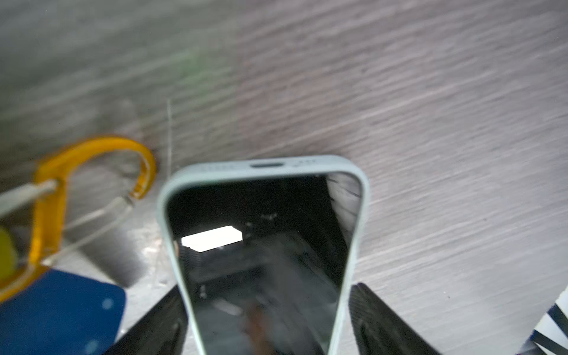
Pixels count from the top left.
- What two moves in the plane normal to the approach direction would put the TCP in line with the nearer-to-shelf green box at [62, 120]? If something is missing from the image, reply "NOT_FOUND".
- NOT_FOUND
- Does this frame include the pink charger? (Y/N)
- N
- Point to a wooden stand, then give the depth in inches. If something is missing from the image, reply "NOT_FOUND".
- NOT_FOUND
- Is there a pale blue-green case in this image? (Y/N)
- Y
